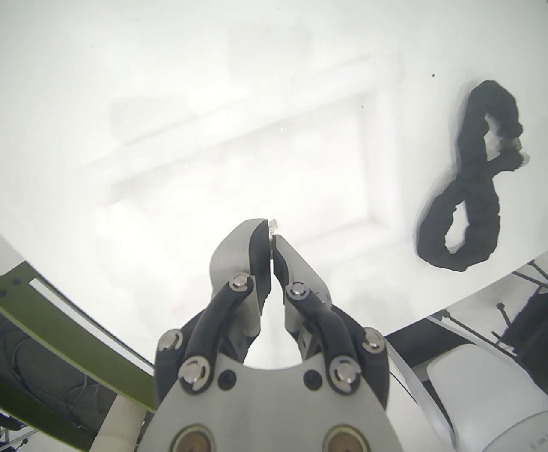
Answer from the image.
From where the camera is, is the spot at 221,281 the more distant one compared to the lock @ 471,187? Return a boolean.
false
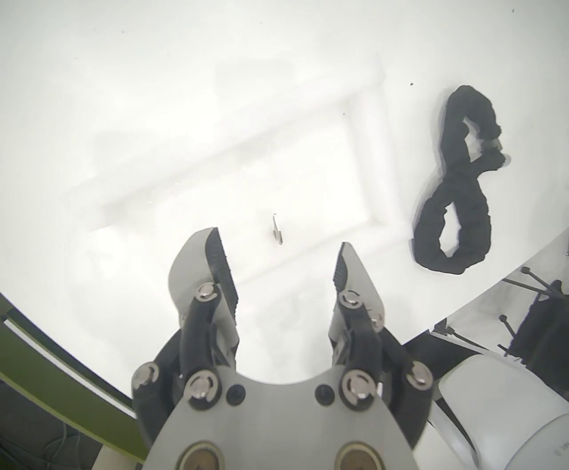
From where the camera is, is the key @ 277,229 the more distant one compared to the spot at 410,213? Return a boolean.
false
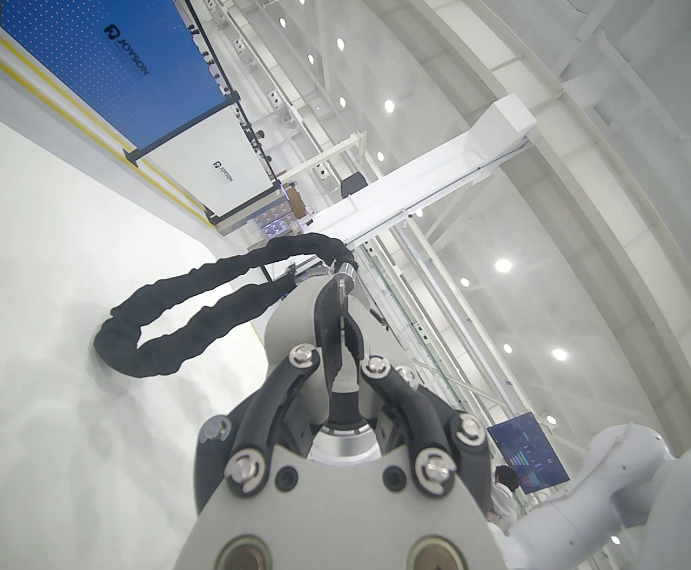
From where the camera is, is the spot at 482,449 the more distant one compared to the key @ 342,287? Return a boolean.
false
